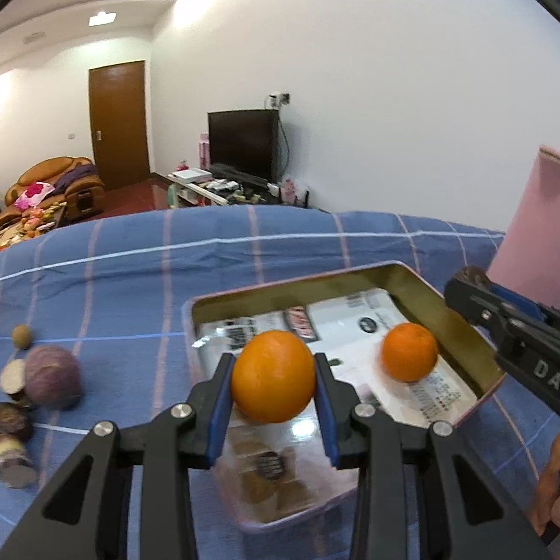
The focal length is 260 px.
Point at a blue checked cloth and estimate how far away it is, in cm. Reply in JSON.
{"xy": [104, 290], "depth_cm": 22.7}
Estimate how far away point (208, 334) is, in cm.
19.8
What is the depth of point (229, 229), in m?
0.253
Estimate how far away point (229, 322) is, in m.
0.207
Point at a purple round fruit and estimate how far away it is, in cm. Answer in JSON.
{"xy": [51, 370], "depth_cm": 12.3}
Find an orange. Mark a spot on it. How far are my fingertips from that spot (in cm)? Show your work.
Where the fingertips would meet: at (272, 363), depth ≈ 13.1 cm
Orange: at (274, 380), depth ≈ 9.3 cm
Forward = object depth − fingertip depth = 9.3 − 13.1 = -3.8 cm
Right of the fingertips ≈ 0.1 cm
Down from the fingertips ≈ -0.4 cm
Distance = √(forward² + right² + down²) = √((-3.8)² + 0.1² + (-0.4)²) = 3.8 cm
